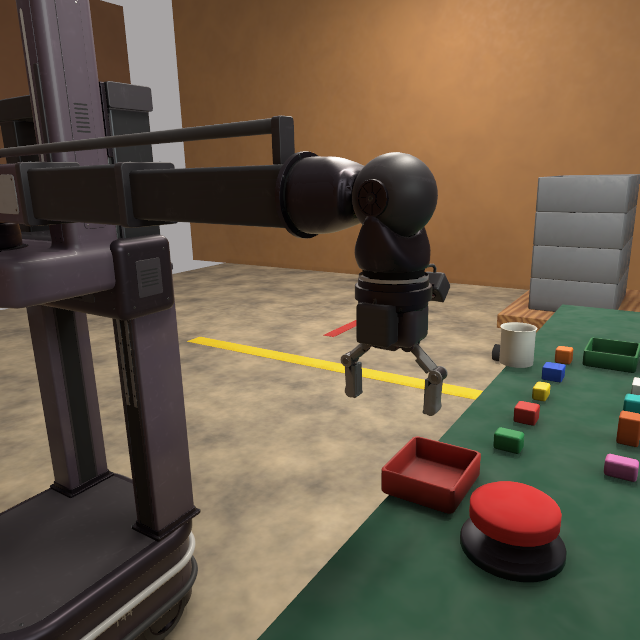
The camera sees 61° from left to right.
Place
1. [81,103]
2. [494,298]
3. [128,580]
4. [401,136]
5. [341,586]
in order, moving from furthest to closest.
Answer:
[401,136] > [494,298] > [128,580] > [81,103] > [341,586]

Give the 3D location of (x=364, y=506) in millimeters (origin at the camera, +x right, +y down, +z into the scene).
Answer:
(153, 640, 1878)

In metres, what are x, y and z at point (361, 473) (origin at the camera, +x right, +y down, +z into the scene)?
(0.158, 0.585, 2.085)

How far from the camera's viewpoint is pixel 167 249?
1.201m

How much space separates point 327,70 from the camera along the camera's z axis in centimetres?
579.4

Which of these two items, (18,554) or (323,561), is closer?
(18,554)

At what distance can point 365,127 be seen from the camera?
5.707m

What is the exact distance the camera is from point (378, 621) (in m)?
0.412

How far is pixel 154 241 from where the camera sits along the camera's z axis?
1.171 metres

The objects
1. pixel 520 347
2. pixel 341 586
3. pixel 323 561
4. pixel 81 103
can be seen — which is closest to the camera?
pixel 341 586

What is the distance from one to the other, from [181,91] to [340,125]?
2.414 meters

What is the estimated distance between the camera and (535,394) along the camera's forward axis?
0.795 metres

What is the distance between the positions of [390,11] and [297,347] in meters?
3.675

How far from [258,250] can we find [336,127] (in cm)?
181.7

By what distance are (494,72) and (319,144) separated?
77.23 inches

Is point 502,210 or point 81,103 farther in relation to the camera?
point 502,210

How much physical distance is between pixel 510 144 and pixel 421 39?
133.2 centimetres

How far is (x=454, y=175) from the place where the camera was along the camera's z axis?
5317mm

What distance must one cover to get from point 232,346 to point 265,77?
12.830ft

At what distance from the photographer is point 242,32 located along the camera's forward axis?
20.547 ft

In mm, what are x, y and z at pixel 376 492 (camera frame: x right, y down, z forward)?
(202, 618, 1959)

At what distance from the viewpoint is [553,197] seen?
303.8 centimetres
